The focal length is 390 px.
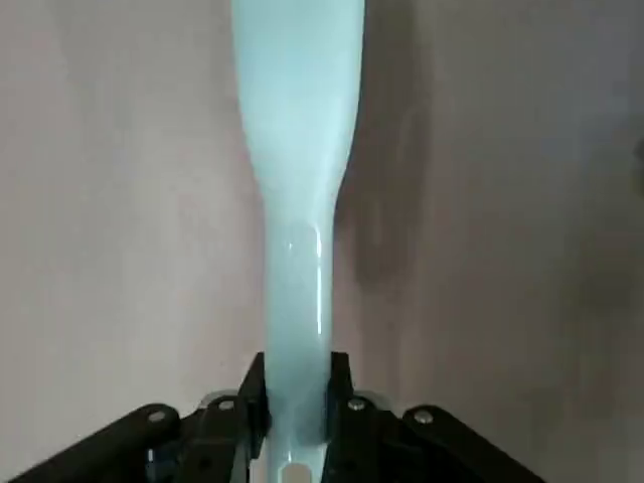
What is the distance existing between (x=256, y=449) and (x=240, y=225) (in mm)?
139

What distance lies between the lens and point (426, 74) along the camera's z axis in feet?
0.67

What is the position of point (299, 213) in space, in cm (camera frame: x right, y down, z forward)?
(-0.8, -1.1, 13.1)

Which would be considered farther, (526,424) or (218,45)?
(526,424)

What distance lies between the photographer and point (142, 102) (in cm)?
21.4

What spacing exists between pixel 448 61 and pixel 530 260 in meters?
0.12

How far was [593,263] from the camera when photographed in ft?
0.76

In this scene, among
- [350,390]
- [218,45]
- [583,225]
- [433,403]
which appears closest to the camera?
[350,390]

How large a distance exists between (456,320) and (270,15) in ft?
0.66

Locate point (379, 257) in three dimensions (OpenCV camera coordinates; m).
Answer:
(0.034, 0.006, 0.234)

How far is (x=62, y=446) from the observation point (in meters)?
0.29

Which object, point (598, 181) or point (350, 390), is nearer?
point (350, 390)

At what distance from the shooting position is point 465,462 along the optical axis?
0.279 feet

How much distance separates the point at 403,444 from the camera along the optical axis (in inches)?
3.93

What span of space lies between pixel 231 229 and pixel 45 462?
0.525 feet

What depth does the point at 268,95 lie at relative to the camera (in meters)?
0.12

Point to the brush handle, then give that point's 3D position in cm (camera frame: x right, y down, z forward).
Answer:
(296,201), at (-0.9, -1.5, 13.0)

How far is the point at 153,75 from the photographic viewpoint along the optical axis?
0.689 ft
